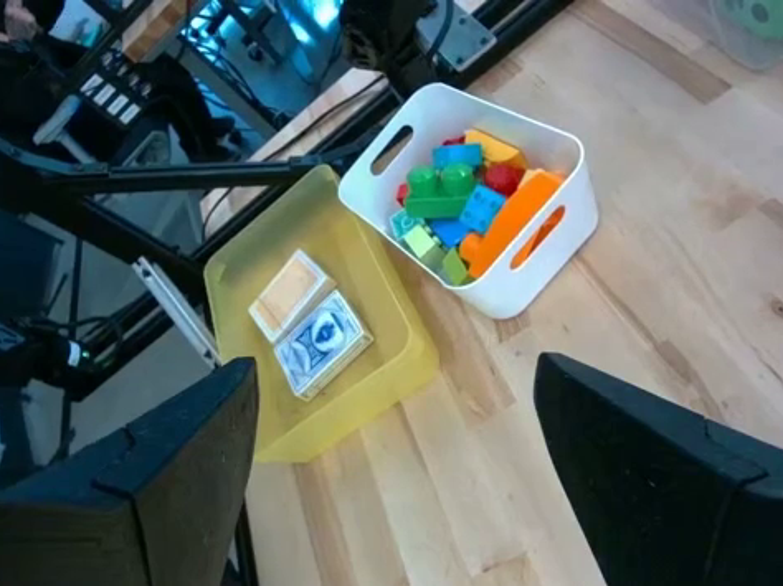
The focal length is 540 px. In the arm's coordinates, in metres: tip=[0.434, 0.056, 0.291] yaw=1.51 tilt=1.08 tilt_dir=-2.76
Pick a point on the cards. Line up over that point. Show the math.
Cards: pixel (308, 322)
Spot straight below the gripper: (695, 542)
Offset right in the image ≈ -0.274 m
Offset up in the image ≈ 0.219 m
Image right, in the arm's axes = (cos(yaw), sin(yaw)) = (cos(1.51), sin(1.51)) = (0.061, 0.998)
Image up, in the arm's axes = (-sin(yaw), cos(yaw)) = (-0.998, 0.061)
Move = offset right * image right + offset up * image up = -0.274 * (0.061, 0.998) + 0.219 * (-0.998, 0.061) = (-0.235, -0.260) m
Goal = tip + move = (0.434, 0.056) + (-0.235, -0.260) = (0.199, -0.204) m
Distance to move = sqrt((-0.235)^2 + (-0.260)^2) = 0.350 m
Already lined up (within 0.02 m)? 0.350 >= 0.02, so no
